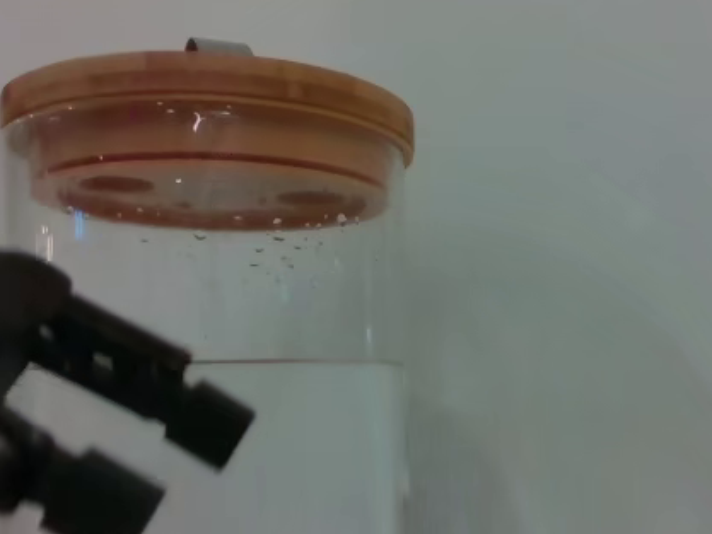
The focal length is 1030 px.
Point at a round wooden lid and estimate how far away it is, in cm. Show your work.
Position in the image: (224, 77)
Endpoints: (14, 80), (412, 118)
Span in pixels = √((412 - 14)² + (118 - 80)²) = 400 px
Real span ≈ 13.4 cm
Depth = focal length × real span / span in pixels = 1030 × 13.4 / 400 = 34.5 cm
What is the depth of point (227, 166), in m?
0.340
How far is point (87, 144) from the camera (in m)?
0.341
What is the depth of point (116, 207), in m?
0.341
